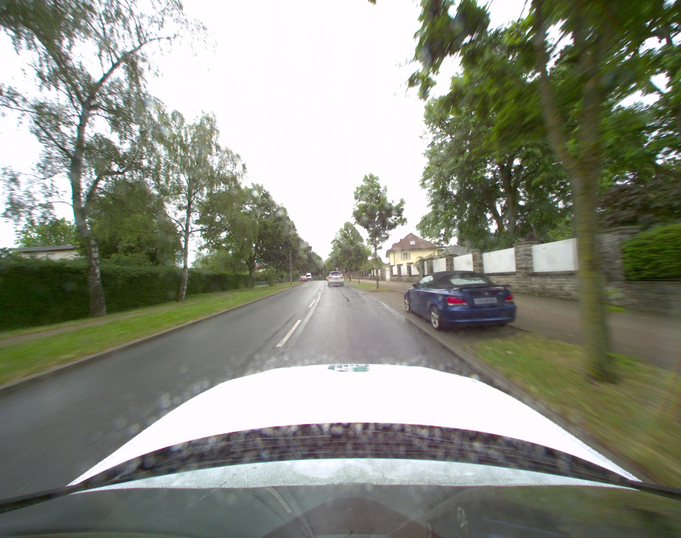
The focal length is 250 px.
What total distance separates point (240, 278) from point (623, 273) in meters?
37.8

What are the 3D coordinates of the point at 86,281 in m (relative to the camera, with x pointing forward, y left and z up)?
(12.97, 13.17, -0.72)

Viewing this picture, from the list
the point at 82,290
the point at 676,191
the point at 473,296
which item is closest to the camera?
the point at 473,296

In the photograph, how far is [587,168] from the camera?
323cm

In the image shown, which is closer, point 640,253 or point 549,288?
point 640,253

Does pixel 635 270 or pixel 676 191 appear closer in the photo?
pixel 635 270

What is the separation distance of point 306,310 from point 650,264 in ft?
32.3

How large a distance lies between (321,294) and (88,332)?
457 inches

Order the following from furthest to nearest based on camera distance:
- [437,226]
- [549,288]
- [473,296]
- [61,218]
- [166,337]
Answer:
1. [437,226]
2. [61,218]
3. [549,288]
4. [166,337]
5. [473,296]

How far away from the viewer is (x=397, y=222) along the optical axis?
2011cm

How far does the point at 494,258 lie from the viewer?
1276 cm

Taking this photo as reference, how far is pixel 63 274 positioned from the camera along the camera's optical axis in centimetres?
1205

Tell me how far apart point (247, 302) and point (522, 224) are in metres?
25.0

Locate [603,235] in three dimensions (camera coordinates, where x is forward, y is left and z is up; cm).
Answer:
(728, -737, 89)

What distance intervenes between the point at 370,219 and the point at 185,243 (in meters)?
13.6

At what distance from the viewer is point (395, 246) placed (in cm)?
5998

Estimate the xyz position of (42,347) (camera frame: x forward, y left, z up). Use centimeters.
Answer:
(493, 585, -154)

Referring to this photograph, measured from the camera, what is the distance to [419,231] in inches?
1003

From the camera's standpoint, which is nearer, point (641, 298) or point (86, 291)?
point (641, 298)

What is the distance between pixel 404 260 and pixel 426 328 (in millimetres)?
54081

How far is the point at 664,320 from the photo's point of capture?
5.43 metres

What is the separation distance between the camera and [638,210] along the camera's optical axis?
8.10 m

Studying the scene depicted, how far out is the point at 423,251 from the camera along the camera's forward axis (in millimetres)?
58626
